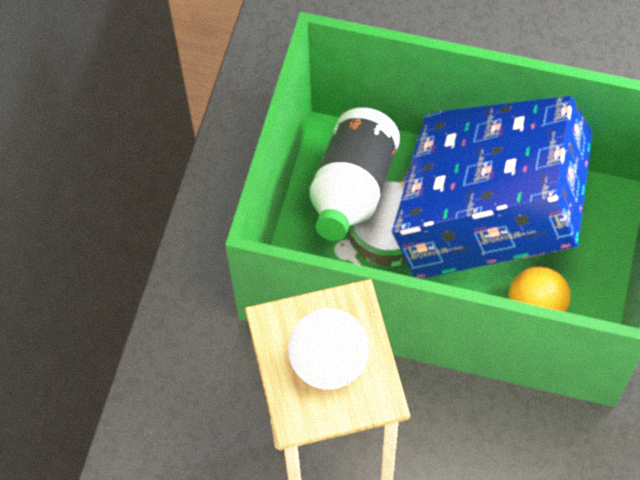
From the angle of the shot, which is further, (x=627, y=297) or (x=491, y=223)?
(x=627, y=297)

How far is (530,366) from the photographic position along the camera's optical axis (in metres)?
1.342

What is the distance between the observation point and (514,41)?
1.566m

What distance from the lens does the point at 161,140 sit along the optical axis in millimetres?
2147

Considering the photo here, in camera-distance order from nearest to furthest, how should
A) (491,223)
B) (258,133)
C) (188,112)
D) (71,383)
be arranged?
(491,223), (258,133), (71,383), (188,112)

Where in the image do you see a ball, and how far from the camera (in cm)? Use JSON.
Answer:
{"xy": [328, 348], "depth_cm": 101.5}

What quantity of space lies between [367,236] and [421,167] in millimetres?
90

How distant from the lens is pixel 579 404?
54.33 inches

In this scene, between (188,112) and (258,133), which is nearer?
(258,133)

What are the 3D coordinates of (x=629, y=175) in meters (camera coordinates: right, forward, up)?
(0.322, 1.478, 0.067)

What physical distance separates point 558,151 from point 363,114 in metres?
0.217

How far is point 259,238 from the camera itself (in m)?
1.384

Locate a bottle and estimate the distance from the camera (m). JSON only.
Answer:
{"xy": [353, 171], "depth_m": 1.366}

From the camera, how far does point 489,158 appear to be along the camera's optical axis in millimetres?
1348

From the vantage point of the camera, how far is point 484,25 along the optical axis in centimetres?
157.6

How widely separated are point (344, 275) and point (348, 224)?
102 mm

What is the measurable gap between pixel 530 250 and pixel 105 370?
99.1 centimetres

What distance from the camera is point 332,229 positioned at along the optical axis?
135.4cm

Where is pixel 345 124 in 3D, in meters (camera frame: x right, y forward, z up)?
(0.025, 1.422, 0.115)
